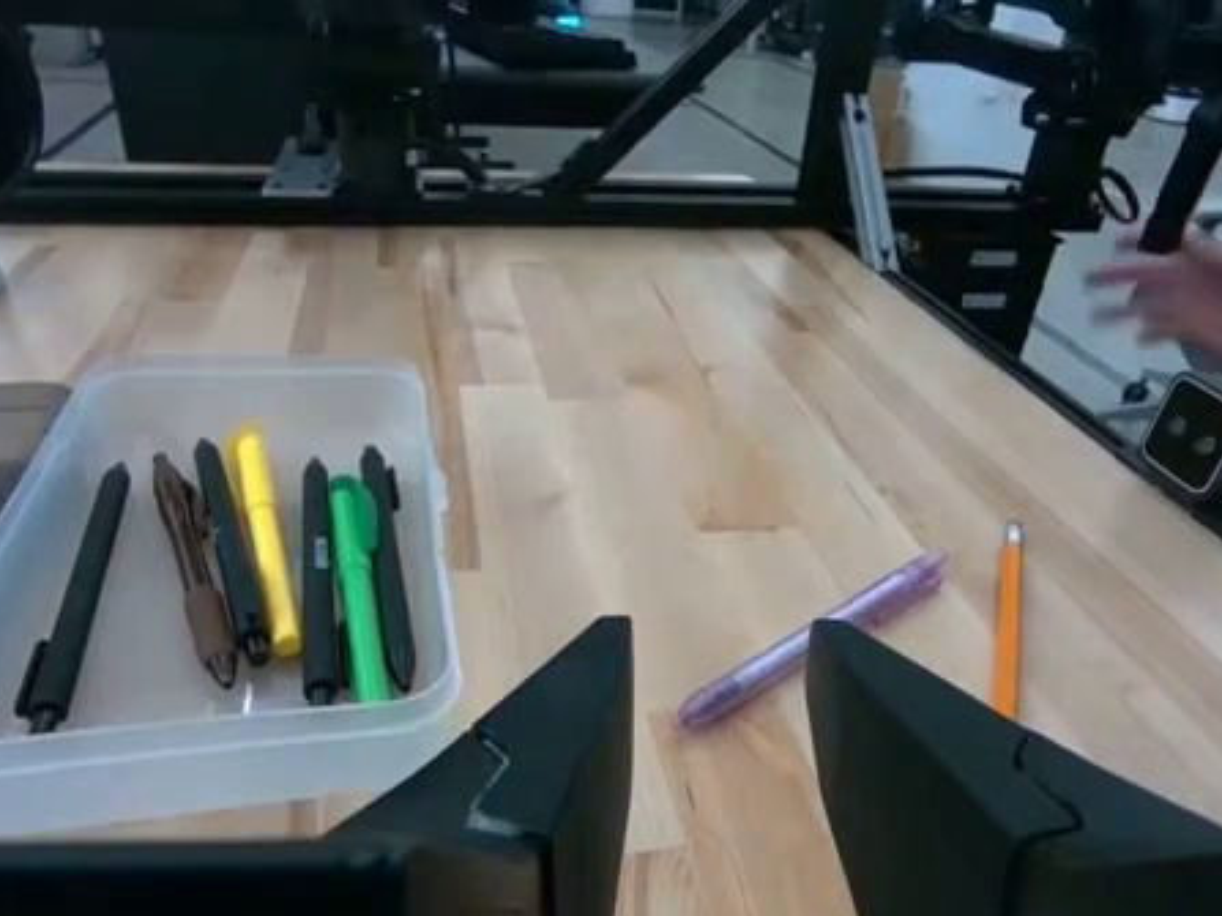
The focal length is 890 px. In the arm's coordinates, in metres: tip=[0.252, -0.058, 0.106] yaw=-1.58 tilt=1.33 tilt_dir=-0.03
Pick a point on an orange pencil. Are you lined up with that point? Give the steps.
Orange pencil: at (1007, 657)
Spot straight below the gripper: below the image
Offset right in the image ≈ 0.129 m
Offset up in the image ≈ 0.146 m
Image right, in the arm's axes = (cos(yaw), sin(yaw)) = (cos(-1.58), sin(-1.58)) = (-0.009, -1.000)
Image up, in the arm's axes = (-sin(yaw), cos(yaw)) = (1.000, -0.009)
Move = offset right × image right + offset up × image up = 0.129 × (-0.009, -1.000) + 0.146 × (1.000, -0.009) = (0.145, -0.130) m
New position = tip + move = (0.252, -0.058) + (0.145, -0.130) = (0.397, -0.188) m
Length of the move = √(0.145² + (-0.130)²) = 0.195 m
Lined up (within 0.02 m)? 0.195 ≥ 0.02, so no
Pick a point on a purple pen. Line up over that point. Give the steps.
Purple pen: at (911, 583)
Spot straight below the gripper: below the image
Offset right in the image ≈ 0.103 m
Offset up in the image ≈ 0.183 m
Image right, in the arm's axes = (cos(yaw), sin(yaw)) = (cos(-1.58), sin(-1.58)) = (-0.009, -1.000)
Image up, in the arm's axes = (-sin(yaw), cos(yaw)) = (1.000, -0.009)
Move = offset right × image right + offset up × image up = 0.103 × (-0.009, -1.000) + 0.183 × (1.000, -0.009) = (0.182, -0.105) m
New position = tip + move = (0.252, -0.058) + (0.182, -0.105) = (0.434, -0.163) m
Length of the move = √(0.182² + (-0.105)²) = 0.210 m
Lined up already (within 0.02 m)? 0.210 ≥ 0.02, so no
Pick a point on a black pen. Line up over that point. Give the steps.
Black pen: at (53, 668)
Spot straight below the gripper: below the image
Offset right in the image ≈ -0.174 m
Offset up in the image ≈ 0.105 m
Image right, in the arm's axes = (cos(yaw), sin(yaw)) = (cos(-1.58), sin(-1.58)) = (-0.009, -1.000)
Image up, in the arm's axes = (-sin(yaw), cos(yaw)) = (1.000, -0.009)
Move = offset right × image right + offset up × image up = -0.174 × (-0.009, -1.000) + 0.105 × (1.000, -0.009) = (0.107, 0.173) m
New position = tip + move = (0.252, -0.058) + (0.107, 0.173) = (0.359, 0.115) m
Length of the move = √(0.107² + 0.173²) = 0.203 m
Lined up already (within 0.02 m)? 0.203 ≥ 0.02, so no
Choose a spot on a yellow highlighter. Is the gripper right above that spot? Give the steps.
Yellow highlighter: at (255, 488)
Spot straight below the gripper: below the image
Offset right in the image ≈ -0.148 m
Offset up in the image ≈ 0.198 m
Image right, in the arm's axes = (cos(yaw), sin(yaw)) = (cos(-1.58), sin(-1.58)) = (-0.009, -1.000)
Image up, in the arm's axes = (-sin(yaw), cos(yaw)) = (1.000, -0.009)
Move = offset right × image right + offset up × image up = -0.148 × (-0.009, -1.000) + 0.198 × (1.000, -0.009) = (0.199, 0.146) m
New position = tip + move = (0.252, -0.058) + (0.199, 0.146) = (0.451, 0.088) m
Length of the move = √(0.199² + 0.146²) = 0.247 m
Lined up (within 0.02 m)? 0.247 ≥ 0.02, so no
